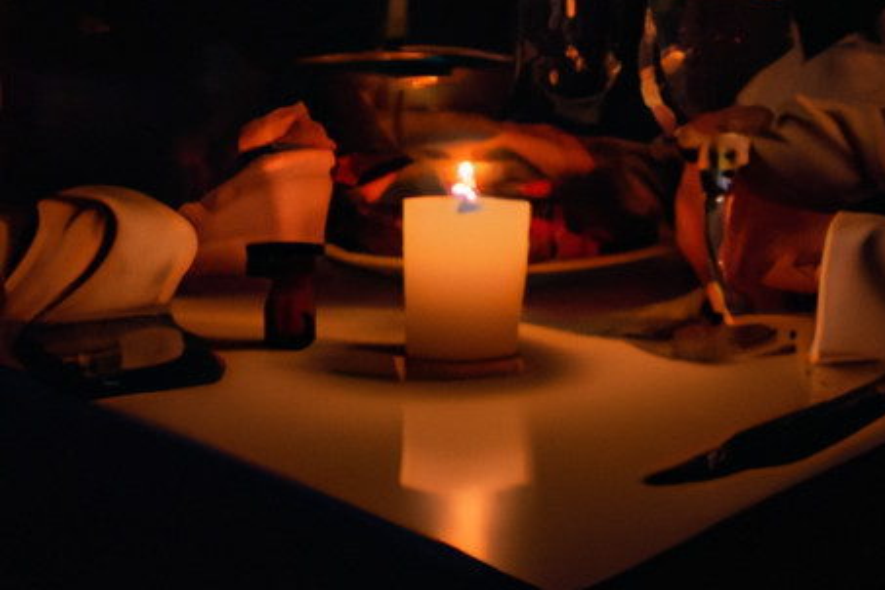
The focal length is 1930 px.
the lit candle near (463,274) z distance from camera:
1.2 m.
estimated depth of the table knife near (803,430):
1.0 m.
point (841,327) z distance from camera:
1.1 m.
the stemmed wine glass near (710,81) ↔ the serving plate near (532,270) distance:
0.2 m.
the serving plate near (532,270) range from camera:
1.3 m.
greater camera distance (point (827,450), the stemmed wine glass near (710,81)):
The stemmed wine glass near (710,81).
